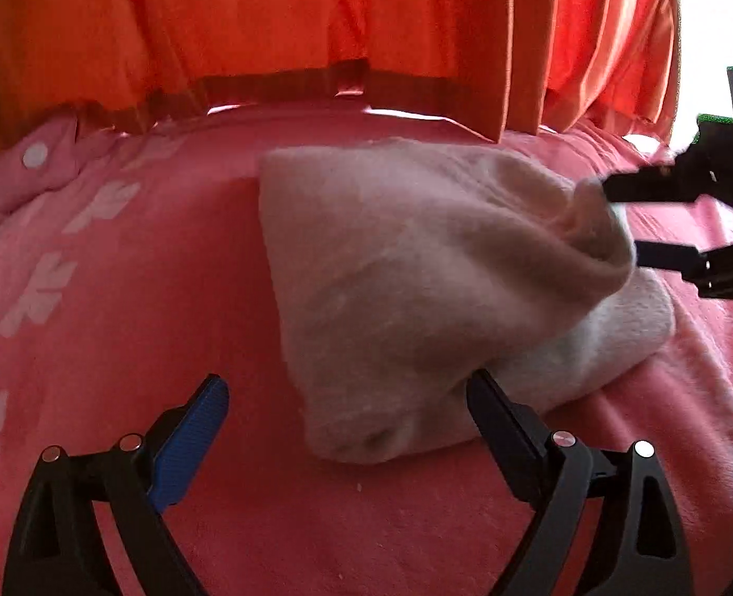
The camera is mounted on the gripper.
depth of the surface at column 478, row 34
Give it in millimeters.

318mm

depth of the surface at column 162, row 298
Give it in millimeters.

188mm

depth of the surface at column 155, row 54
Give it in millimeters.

317mm

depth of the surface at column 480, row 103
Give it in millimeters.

387mm

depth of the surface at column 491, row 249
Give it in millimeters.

144mm

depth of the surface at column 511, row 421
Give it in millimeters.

79mm

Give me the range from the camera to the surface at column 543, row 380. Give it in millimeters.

137mm

